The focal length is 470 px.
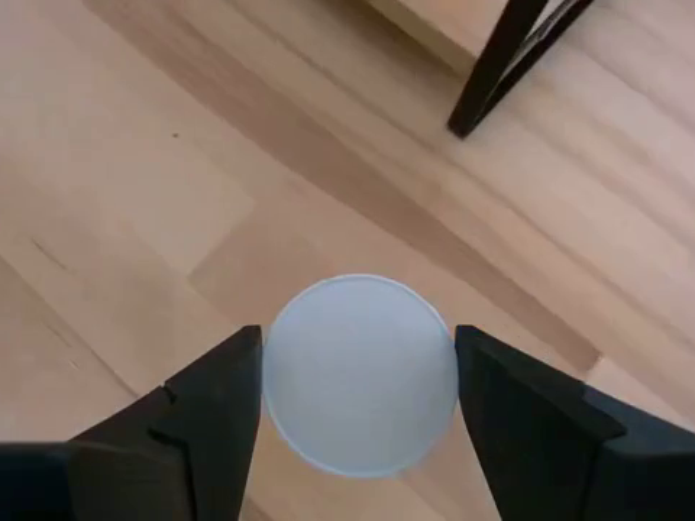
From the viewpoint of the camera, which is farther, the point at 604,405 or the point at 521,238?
the point at 521,238

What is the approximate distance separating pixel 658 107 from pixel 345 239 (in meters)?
0.167

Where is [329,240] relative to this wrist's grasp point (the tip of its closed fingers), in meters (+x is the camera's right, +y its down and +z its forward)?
(-0.012, -0.028, 0.097)

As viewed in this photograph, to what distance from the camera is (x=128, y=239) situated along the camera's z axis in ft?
0.657

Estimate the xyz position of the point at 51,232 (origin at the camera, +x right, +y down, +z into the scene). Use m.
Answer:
(-0.131, -0.012, 0.199)

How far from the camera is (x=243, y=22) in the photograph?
0.232 metres

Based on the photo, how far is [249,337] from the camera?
3.78 inches

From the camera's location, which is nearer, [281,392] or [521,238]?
[281,392]

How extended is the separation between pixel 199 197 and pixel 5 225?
0.086m

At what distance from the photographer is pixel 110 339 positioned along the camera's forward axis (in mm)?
189

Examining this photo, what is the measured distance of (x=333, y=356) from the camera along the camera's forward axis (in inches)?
4.16

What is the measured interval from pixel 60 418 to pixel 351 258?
13.5cm

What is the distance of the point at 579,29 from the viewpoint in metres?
0.244

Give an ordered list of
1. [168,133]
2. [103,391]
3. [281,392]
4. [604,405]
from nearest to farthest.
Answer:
[604,405], [281,392], [103,391], [168,133]

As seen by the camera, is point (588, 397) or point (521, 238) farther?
point (521, 238)

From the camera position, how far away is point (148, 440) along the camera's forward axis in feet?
0.184

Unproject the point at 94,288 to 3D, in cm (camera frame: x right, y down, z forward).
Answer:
(-10.8, 1.2, 19.4)

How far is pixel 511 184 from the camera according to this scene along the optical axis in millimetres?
221

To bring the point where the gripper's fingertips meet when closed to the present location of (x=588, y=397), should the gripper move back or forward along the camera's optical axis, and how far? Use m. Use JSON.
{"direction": "back", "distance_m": 0.037}

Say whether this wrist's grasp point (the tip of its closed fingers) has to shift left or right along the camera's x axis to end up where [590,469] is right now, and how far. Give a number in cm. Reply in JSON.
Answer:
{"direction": "right", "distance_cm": 2.8}

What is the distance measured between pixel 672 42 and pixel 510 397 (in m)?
0.253

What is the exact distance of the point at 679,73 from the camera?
24.2cm

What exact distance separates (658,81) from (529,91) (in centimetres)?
6.5

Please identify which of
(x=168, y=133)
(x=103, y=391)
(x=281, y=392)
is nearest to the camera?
(x=281, y=392)

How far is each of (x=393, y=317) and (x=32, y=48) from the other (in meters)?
0.231

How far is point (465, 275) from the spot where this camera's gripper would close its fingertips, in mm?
110

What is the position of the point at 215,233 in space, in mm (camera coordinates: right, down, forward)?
(-58, -12, 204)
